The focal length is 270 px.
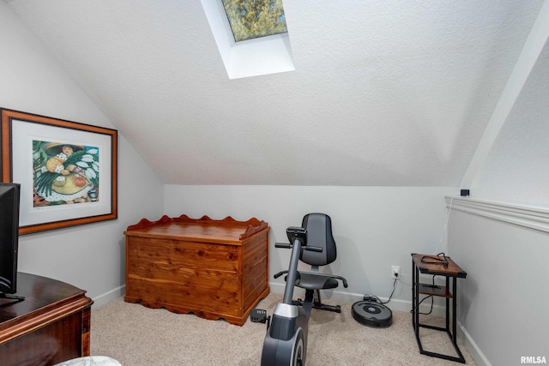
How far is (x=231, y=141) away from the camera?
263cm

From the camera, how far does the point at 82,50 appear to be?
84.0 inches

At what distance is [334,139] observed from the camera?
235 cm

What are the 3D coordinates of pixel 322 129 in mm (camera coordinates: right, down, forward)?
(407, -462, 2291)

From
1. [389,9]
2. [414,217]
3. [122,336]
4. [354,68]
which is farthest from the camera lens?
[414,217]

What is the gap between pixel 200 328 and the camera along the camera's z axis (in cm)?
229

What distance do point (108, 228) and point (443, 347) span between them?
10.4 ft

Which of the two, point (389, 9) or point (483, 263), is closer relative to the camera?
point (389, 9)

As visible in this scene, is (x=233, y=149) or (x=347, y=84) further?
(x=233, y=149)

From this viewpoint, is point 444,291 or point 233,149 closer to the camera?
point 444,291

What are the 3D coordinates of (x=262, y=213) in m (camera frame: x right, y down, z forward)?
(-0.14, 0.35, 3.11)

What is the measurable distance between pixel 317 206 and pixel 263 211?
629 mm

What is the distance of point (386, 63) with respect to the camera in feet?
5.78

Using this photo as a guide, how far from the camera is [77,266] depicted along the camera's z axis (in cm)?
245

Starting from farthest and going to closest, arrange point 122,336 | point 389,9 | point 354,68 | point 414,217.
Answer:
point 414,217
point 122,336
point 354,68
point 389,9

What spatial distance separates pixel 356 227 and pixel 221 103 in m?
1.80

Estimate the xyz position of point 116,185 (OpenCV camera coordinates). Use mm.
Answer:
(-1621, 26, 2748)

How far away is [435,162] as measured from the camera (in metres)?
2.33

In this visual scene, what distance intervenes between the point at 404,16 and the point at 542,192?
127 centimetres

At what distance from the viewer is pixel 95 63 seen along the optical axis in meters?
2.21

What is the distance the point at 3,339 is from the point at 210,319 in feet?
5.52

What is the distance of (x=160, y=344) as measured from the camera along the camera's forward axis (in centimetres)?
206

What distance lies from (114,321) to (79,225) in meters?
0.92
